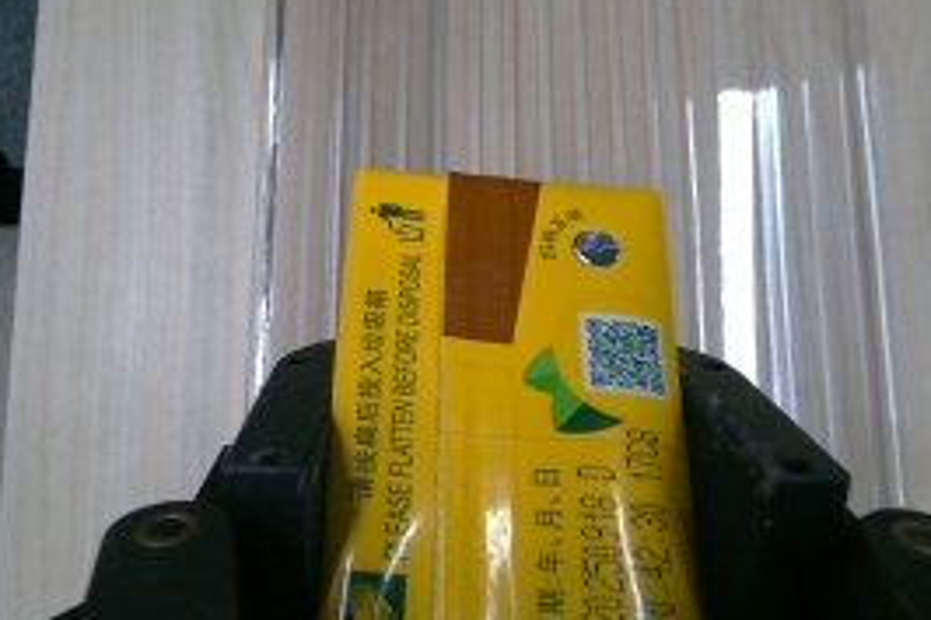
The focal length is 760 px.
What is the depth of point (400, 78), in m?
0.220
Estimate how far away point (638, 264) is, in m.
0.082
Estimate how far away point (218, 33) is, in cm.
22.3
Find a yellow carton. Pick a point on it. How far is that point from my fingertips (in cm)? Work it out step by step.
Where the fingertips would meet: pixel (483, 387), depth ≈ 11.2 cm
Yellow carton: pixel (509, 614), depth ≈ 6.6 cm
Forward = object depth − fingertip depth = 6.6 − 11.2 = -4.6 cm
Right of the fingertips ≈ -0.1 cm
Down from the fingertips ≈ 1.7 cm
Straight-line distance = √(forward² + right² + down²) = √((-4.6)² + (-0.1)² + 1.7²) = 4.9 cm
